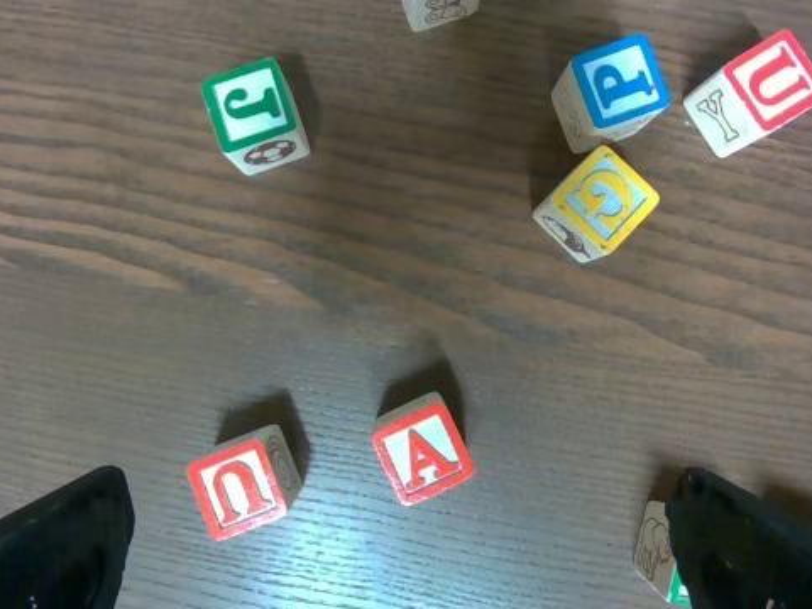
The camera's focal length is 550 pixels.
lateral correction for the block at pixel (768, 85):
right
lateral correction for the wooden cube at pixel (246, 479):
left
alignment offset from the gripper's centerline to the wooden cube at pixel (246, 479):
left 5.3 cm, down 7.3 cm
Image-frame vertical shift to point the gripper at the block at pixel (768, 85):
up
